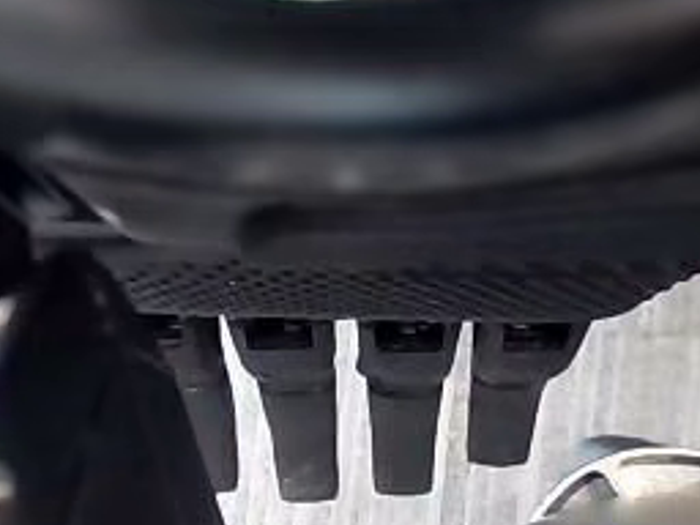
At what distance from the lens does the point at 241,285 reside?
85 mm

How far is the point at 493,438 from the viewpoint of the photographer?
160 millimetres

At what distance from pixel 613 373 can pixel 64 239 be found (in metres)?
0.61

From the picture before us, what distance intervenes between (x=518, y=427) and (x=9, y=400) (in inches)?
4.71

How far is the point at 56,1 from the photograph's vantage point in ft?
0.16

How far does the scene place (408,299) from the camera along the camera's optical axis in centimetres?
8.9

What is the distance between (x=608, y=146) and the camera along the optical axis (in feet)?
0.19

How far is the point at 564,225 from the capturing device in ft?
0.23

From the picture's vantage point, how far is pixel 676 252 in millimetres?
74

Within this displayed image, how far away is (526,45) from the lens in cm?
5.3

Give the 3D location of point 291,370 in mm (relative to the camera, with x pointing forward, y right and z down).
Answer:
(131, -9, 17)

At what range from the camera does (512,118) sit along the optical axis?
5.6 cm

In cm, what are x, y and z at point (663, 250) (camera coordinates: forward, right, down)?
(7.3, 2.8, -0.1)

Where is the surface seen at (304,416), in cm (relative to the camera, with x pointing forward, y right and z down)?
(14.6, -0.8, 2.8)
